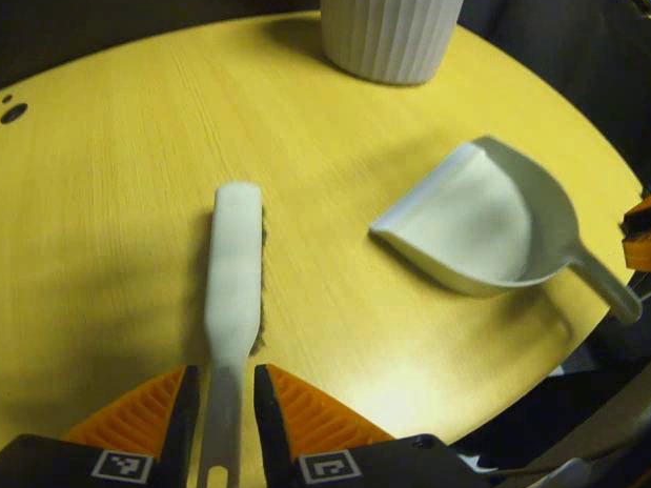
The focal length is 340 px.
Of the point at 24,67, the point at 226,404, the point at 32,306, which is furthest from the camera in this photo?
the point at 24,67

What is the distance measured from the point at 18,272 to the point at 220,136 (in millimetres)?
259

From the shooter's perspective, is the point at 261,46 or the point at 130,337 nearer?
the point at 130,337

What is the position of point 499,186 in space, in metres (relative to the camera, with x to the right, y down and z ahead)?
(0.192, -0.062, 0.325)

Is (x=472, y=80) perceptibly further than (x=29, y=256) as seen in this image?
Yes

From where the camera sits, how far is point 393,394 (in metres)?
0.233

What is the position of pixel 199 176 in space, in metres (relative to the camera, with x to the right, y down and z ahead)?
(-0.116, -0.073, 0.292)

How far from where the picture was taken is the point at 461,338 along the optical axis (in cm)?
26.2

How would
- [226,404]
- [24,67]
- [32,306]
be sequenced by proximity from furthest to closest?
[24,67] > [32,306] > [226,404]

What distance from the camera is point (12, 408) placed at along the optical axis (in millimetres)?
156

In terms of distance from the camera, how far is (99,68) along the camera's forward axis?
1.151 ft

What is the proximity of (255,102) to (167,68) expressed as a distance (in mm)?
156

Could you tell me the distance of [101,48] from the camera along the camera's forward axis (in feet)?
1.197

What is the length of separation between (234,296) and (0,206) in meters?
0.303

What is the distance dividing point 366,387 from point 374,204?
0.176 m

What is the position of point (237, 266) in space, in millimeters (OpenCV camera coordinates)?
(-49, 15, 184)

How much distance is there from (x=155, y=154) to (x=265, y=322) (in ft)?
0.719

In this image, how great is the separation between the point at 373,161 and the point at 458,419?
0.280m

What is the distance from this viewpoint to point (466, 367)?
251 millimetres

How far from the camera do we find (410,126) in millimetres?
364

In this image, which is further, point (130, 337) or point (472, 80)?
point (472, 80)

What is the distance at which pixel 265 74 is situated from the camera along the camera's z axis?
0.376m

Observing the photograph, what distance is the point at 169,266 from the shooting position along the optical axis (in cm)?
24.9
